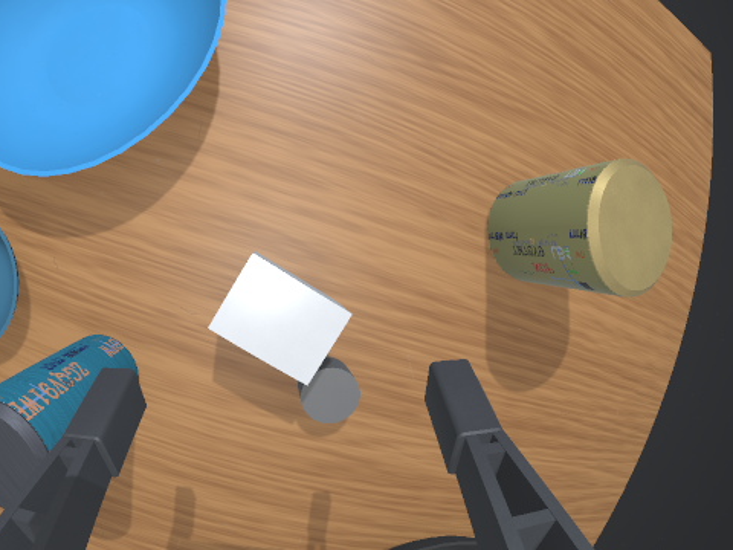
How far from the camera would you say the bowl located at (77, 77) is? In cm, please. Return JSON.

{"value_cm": 21.2}

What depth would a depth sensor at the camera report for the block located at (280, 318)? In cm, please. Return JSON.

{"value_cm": 20.2}

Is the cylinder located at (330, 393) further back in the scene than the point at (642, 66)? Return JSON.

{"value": false}

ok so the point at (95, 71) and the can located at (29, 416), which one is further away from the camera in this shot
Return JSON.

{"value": "point at (95, 71)"}

